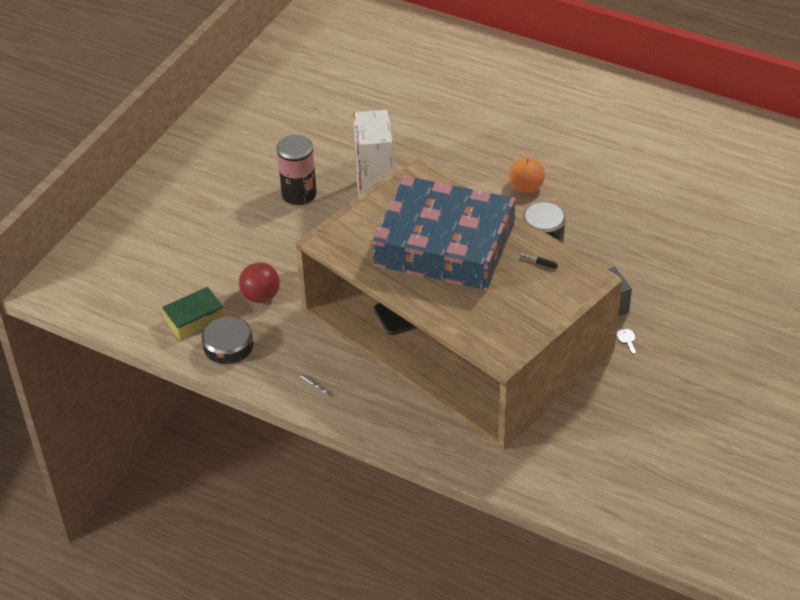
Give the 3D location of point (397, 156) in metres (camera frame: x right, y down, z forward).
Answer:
(-0.005, -0.273, 3.039)

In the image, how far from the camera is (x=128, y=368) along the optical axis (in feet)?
10.789

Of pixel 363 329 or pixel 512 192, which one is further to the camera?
pixel 512 192

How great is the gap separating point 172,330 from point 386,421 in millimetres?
423

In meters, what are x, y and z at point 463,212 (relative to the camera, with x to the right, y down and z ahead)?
(0.104, -0.143, 2.599)

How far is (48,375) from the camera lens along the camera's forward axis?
3019 millimetres

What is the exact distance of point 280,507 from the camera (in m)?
3.360

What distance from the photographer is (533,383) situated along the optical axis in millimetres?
2504

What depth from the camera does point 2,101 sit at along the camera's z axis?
170.02 inches

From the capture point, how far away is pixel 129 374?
330.1 centimetres

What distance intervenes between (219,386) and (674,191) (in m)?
0.929

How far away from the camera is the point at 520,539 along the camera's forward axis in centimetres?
328.9

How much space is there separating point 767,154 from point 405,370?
87.2 centimetres

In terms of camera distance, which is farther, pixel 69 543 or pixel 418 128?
pixel 69 543

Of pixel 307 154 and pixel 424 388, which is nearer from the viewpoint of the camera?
pixel 424 388

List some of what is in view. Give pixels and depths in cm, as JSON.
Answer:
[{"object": "box", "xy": [444, 232], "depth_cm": 256.8}]

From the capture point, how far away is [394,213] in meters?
2.601

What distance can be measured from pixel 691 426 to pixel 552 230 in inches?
16.50
